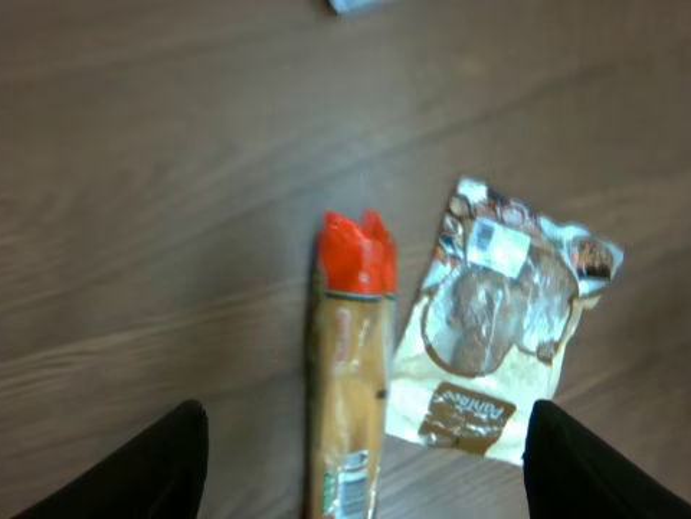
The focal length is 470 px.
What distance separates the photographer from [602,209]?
17.01 inches

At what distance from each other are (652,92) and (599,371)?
0.891 ft

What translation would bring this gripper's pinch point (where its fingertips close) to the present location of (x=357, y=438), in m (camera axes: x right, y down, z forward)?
(0.007, 0.101, 0.257)

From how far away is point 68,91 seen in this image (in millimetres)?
381

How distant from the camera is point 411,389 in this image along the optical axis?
1.310 feet

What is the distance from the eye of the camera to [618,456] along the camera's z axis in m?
0.066

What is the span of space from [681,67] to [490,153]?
0.714 feet

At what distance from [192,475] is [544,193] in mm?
412

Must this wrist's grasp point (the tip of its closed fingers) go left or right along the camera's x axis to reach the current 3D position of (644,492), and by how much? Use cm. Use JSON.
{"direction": "right", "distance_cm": 3.6}

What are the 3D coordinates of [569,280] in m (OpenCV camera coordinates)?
(0.192, 0.018, 0.395)

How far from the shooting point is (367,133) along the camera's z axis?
0.407 m

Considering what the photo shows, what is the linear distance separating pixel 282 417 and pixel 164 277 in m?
0.153

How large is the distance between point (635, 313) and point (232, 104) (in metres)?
0.416

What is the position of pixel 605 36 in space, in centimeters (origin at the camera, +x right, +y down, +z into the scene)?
(24.6, -21.1, 43.2)

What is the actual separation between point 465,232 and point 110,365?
31.5cm

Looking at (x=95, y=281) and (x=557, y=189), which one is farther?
(x=557, y=189)

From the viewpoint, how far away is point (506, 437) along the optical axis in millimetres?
405

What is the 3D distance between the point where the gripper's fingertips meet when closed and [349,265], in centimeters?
25.4

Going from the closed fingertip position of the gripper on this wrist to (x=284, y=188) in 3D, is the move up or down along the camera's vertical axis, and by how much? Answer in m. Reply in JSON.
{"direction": "up", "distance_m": 0.094}

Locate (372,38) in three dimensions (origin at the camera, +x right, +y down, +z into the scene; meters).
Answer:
(0.023, -0.193, 0.407)

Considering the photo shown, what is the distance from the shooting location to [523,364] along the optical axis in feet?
1.298

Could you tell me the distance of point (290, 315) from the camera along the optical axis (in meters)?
0.400

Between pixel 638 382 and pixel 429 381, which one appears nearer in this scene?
pixel 429 381

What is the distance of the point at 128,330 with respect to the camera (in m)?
0.386

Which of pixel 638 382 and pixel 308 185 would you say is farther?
pixel 638 382
